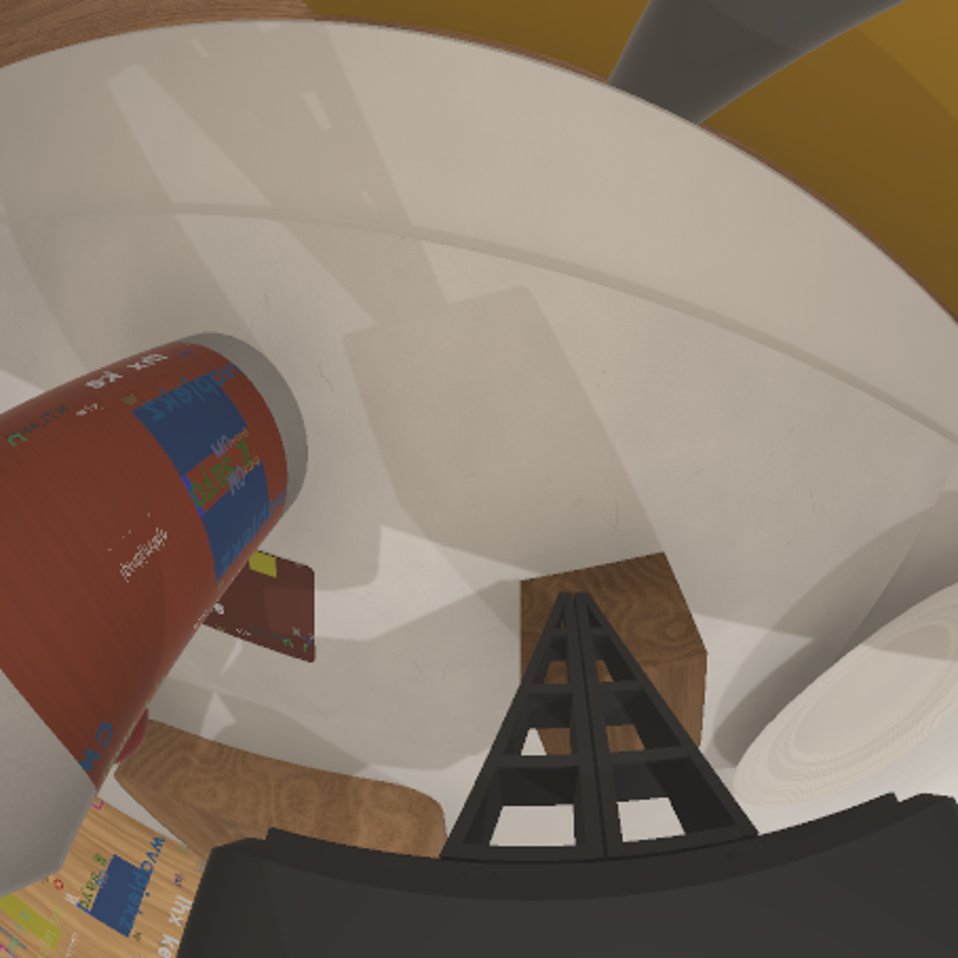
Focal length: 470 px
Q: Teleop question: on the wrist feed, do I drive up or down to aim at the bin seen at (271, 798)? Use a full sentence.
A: As shown by the wrist cam, the gripper reaches the bin seen at (271, 798) in aim by moving down.
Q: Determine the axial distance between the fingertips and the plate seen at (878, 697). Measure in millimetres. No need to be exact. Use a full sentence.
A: Projected onto the approach axis, the distance from the fingertips to the plate seen at (878, 697) comes to 26 millimeters.
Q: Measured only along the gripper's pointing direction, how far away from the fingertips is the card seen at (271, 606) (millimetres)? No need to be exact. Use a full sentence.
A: For the fingertips to be even with the card seen at (271, 606), the arm must advance 24 millimeters.
